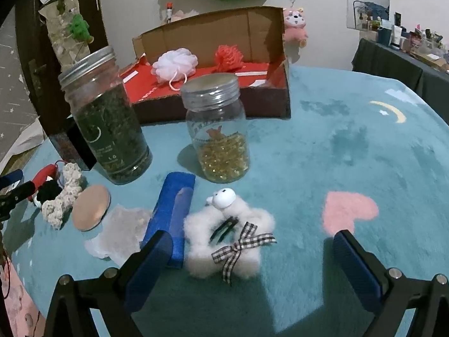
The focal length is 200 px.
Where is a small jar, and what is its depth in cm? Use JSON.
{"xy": [215, 115], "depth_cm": 11.9}
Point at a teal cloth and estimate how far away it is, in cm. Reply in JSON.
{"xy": [300, 314], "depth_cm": 8.5}
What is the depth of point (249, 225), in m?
0.109
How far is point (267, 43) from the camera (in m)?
0.355
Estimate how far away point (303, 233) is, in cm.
12.1
